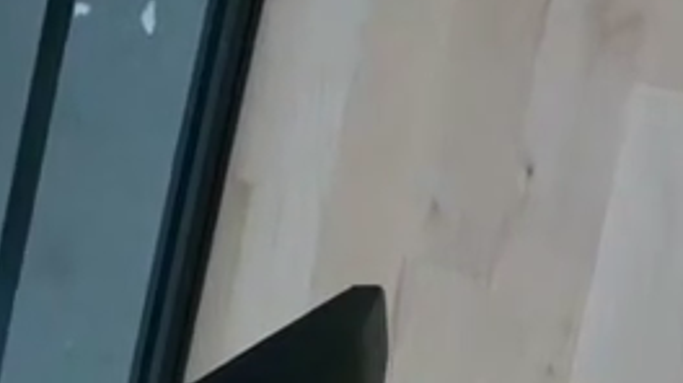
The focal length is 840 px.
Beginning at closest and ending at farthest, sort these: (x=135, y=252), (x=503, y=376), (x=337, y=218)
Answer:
(x=503, y=376) → (x=337, y=218) → (x=135, y=252)

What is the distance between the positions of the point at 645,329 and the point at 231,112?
0.799ft

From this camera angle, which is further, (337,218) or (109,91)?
(109,91)

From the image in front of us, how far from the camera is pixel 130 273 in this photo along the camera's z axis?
1.651 m

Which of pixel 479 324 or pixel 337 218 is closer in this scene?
pixel 479 324

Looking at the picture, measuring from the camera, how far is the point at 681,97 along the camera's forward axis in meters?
0.345

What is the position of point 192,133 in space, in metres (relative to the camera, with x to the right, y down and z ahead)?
(-0.074, -0.031, 0.465)

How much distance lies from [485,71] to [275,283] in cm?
15.5

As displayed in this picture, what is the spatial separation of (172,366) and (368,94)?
0.180 meters

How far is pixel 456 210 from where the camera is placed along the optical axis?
0.399 meters

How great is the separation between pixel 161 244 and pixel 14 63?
1503 mm

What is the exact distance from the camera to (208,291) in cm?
47.3

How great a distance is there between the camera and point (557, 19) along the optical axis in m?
0.378

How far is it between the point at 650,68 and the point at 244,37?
0.215 meters

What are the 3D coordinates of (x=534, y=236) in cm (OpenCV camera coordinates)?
(8.9, 2.1, 37.7)

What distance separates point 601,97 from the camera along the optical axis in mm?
364

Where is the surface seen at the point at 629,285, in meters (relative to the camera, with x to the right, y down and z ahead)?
(0.126, 0.042, 0.352)

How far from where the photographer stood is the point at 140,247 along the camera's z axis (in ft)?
5.388

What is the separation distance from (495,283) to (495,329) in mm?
22

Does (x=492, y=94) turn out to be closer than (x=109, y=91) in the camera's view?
Yes

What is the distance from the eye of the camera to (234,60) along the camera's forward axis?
18.14 inches

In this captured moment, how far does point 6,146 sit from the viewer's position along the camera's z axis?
184.2 cm

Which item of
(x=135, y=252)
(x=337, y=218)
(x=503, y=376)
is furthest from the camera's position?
(x=135, y=252)
